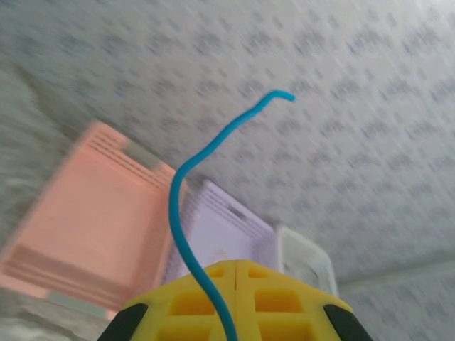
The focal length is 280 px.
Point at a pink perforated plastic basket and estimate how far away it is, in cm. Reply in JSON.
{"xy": [92, 243], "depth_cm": 48.0}
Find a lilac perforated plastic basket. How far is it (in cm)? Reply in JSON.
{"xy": [222, 230], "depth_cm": 72.7}
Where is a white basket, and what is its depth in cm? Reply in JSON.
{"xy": [303, 262], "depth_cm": 87.9}
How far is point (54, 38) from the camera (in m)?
0.511
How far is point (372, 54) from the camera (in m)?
0.465
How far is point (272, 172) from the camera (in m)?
0.683
